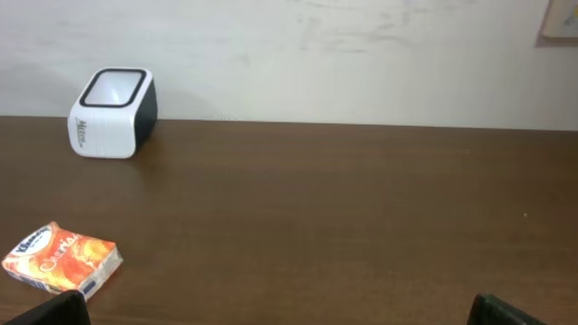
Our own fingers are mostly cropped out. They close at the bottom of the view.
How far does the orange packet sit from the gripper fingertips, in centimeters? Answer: 27.8 cm
